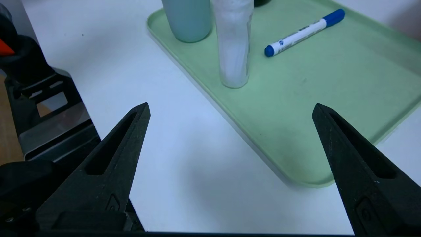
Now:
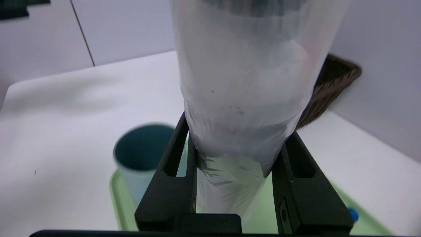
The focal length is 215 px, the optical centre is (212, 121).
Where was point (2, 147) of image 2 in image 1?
[44, 21]
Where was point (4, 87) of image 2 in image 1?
out of view
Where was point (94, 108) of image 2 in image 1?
out of view
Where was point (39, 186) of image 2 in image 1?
[90, 39]
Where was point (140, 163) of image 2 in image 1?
out of view
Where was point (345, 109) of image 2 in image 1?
out of view
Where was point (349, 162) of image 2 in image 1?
out of view
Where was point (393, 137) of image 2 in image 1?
out of view
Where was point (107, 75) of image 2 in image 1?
out of view
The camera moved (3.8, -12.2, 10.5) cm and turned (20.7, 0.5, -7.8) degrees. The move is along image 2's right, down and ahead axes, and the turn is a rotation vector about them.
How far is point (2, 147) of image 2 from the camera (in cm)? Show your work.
Same point in image 1: (44, 21)
Lens distortion: small
Without the rotation = (44, 21) rotated by (-20.7, -0.5, 7.8) degrees = (68, 85)
Disparity in x = 68 - 2 = 66 px
Pixels from centre = 68 - 212 = -144 px
Depth = (focal length * move right - pixels from centre * move ahead) / disparity = (215 * 3.8 - (-144) * 10.5) / 66 = (817 - (-1512)) / 66 = 2329 / 66 = 35.3 cm
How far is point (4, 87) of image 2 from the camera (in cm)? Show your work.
Same point in image 1: out of view, so can't triangulate
Depth by eye ≈ 53.4 cm
